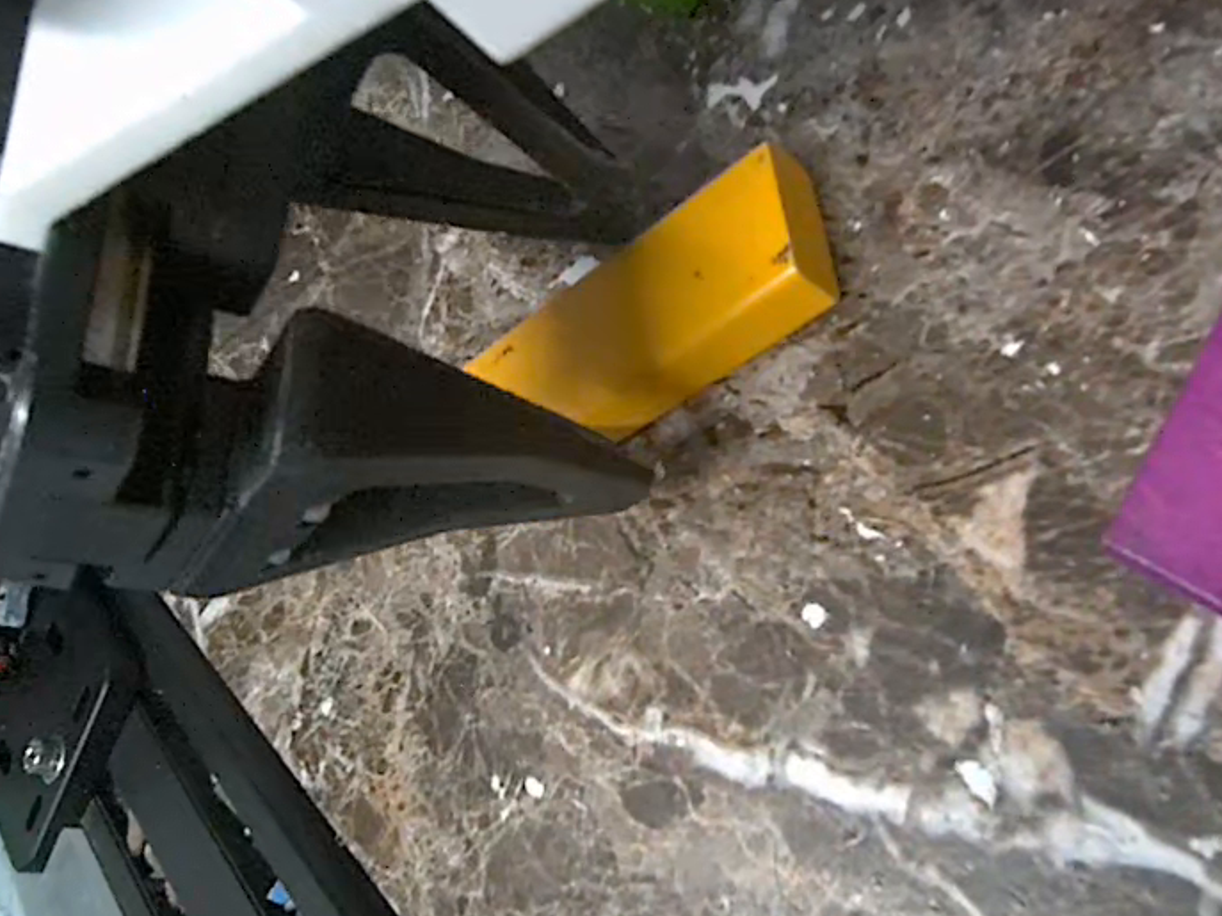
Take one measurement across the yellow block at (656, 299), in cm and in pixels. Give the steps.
Physical size ≈ 3.1 cm
Edge pixels: (622, 252), (716, 382)
Size in pixels = √((716 - 622)² + (382 - 252)²) = 160 px
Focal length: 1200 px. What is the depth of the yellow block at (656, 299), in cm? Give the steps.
Depth = focal length × physical size / size in pixels = 1200 × 3.1 / 160 = 23.2 cm
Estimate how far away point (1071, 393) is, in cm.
18.5
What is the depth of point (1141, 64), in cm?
19.0
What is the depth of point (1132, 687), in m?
0.167
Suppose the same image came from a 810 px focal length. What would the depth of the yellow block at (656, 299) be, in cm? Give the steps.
Depth = focal length × physical size / size in pixels = 810 × 3.1 / 160 = 15.7 cm
